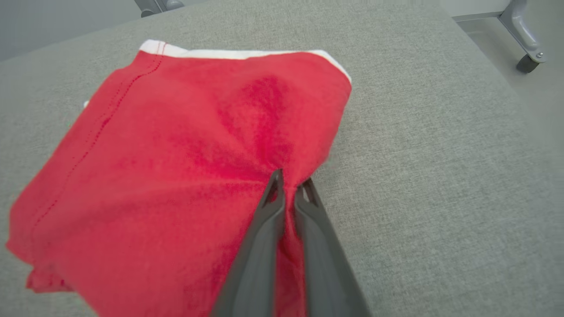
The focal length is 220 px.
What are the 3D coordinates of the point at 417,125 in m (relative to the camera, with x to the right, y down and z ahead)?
(0.102, -0.024, 0.160)

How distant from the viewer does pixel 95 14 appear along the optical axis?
47.8 centimetres

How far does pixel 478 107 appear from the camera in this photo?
166 mm

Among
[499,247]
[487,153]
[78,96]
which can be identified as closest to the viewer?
[499,247]

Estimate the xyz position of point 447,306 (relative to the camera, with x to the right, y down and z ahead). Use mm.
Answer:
(91, 82, 114)

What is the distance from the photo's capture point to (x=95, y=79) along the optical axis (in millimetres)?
197

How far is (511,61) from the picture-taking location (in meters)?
0.594

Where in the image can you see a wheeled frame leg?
(526, 44)

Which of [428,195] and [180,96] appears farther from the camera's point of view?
[180,96]

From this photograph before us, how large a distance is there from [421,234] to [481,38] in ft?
2.766

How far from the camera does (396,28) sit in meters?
0.211

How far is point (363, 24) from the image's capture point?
0.215 metres

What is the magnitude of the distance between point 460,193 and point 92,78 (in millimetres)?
317

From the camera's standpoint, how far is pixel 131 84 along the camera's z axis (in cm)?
18.1

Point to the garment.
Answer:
[176, 167]

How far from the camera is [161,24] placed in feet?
0.758

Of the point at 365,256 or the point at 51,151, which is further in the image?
the point at 51,151

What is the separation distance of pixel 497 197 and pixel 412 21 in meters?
0.181
